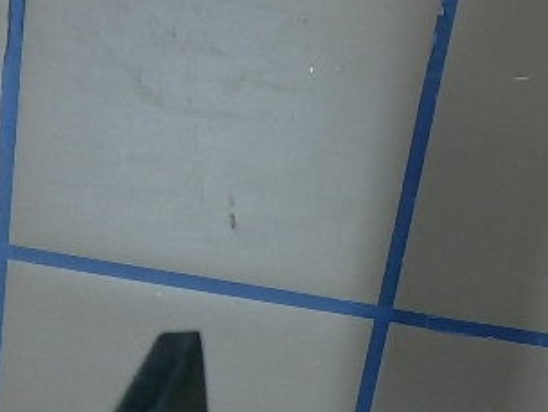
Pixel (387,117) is 0 mm above the work surface.
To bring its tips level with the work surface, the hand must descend 337 mm.
